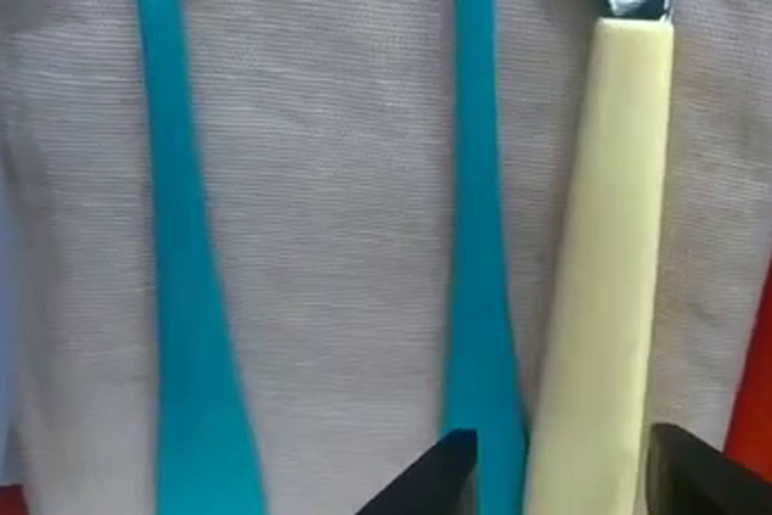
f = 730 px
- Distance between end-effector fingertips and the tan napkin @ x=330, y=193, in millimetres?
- Roughly 51 mm.
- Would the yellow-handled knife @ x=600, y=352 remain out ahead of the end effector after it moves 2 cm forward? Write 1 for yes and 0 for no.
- 0
